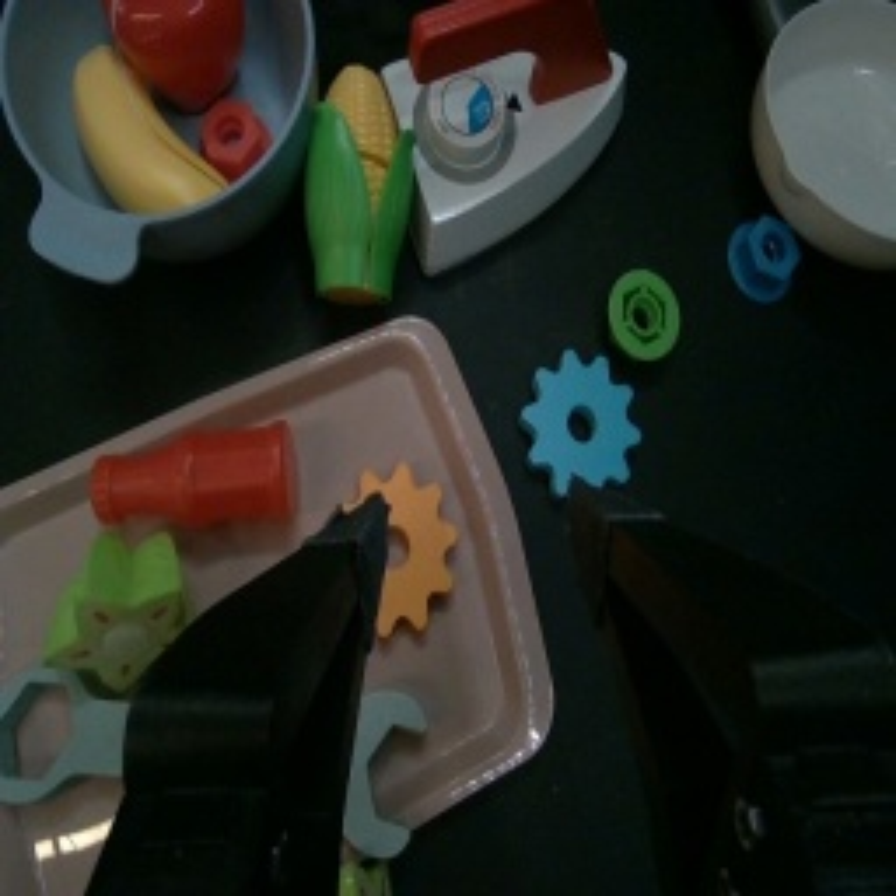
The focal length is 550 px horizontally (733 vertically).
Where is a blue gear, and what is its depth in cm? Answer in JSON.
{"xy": [579, 421], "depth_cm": 25.3}
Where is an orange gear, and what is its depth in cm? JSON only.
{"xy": [414, 554], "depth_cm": 22.6}
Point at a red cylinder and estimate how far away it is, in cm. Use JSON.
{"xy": [197, 477], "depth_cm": 20.9}
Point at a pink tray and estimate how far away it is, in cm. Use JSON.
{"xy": [474, 719], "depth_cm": 22.3}
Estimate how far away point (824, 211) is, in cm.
24.9
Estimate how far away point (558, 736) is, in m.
0.22
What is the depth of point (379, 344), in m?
0.24
